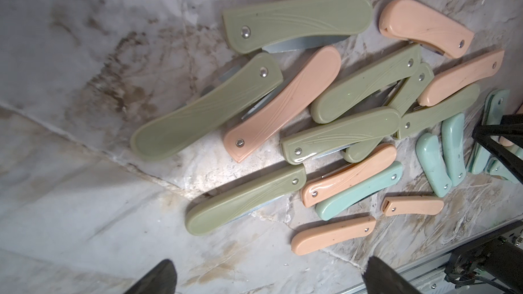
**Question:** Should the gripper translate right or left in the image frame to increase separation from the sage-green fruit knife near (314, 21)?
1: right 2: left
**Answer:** 2: left

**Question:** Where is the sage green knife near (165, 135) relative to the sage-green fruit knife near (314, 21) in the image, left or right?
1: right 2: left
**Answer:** 2: left

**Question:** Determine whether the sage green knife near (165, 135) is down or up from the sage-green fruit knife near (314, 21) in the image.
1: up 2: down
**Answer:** 2: down

